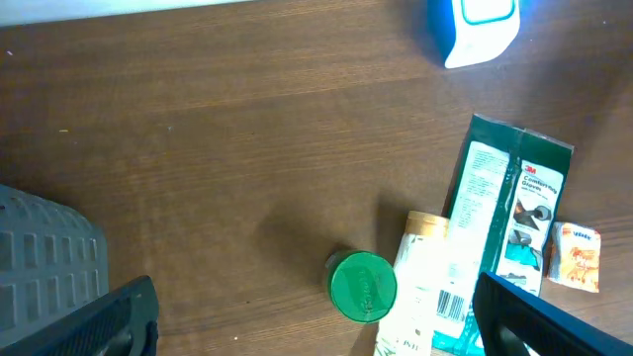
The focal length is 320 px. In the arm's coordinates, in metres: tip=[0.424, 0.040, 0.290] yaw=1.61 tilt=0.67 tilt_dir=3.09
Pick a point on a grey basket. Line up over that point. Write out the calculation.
Grey basket: at (53, 253)
Going straight down, the gripper lands at: (298, 259)
Gap right in the picture ≈ -0.200 m
Gap up in the picture ≈ 0.006 m
Picture right, in the arm's axes = (cos(yaw), sin(yaw)) = (cos(1.61), sin(1.61)) = (-0.039, 0.999)
Picture up, in the arm's axes = (-sin(yaw), cos(yaw)) = (-0.999, -0.039)
Move = gap right × picture right + gap up × picture up = -0.200 × (-0.039, 0.999) + 0.006 × (-0.999, -0.039) = (0.002, -0.200) m
New position = tip + move = (0.424, 0.040) + (0.002, -0.200) = (0.426, -0.160) m
Length of the move = √(0.002² + (-0.200)²) = 0.200 m
Lined up before moving (within 0.02 m)? 0.200 ≥ 0.02, so no
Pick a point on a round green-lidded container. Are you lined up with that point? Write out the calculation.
Round green-lidded container: at (361, 285)
Going straight down, the gripper lands at: (298, 259)
Gap right in the picture ≈ 0.060 m
Gap up in the picture ≈ -0.021 m
Picture right, in the arm's axes = (cos(yaw), sin(yaw)) = (cos(1.61), sin(1.61)) = (-0.039, 0.999)
Picture up, in the arm's axes = (-sin(yaw), cos(yaw)) = (-0.999, -0.039)
Move = gap right × picture right + gap up × picture up = 0.060 × (-0.039, 0.999) + (-0.021) × (-0.999, -0.039) = (0.019, 0.061) m
New position = tip + move = (0.424, 0.040) + (0.019, 0.061) = (0.443, 0.101) m
Length of the move = √(0.019² + 0.061²) = 0.064 m
Lined up (within 0.02 m)? 0.064 ≥ 0.02, so no
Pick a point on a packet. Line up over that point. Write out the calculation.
Packet: at (575, 263)
Going straight down, the gripper lands at: (298, 259)
Gap right in the picture ≈ 0.337 m
Gap up in the picture ≈ -0.003 m
Picture right, in the arm's axes = (cos(yaw), sin(yaw)) = (cos(1.61), sin(1.61)) = (-0.039, 0.999)
Picture up, in the arm's axes = (-sin(yaw), cos(yaw)) = (-0.999, -0.039)
Move = gap right × picture right + gap up × picture up = 0.337 × (-0.039, 0.999) + (-0.003) × (-0.999, -0.039) = (-0.010, 0.337) m
New position = tip + move = (0.424, 0.040) + (-0.010, 0.337) = (0.414, 0.377) m
Length of the move = √((-0.010)² + 0.337²) = 0.337 m
Lined up before moving (within 0.02 m)? 0.337 ≥ 0.02, so no
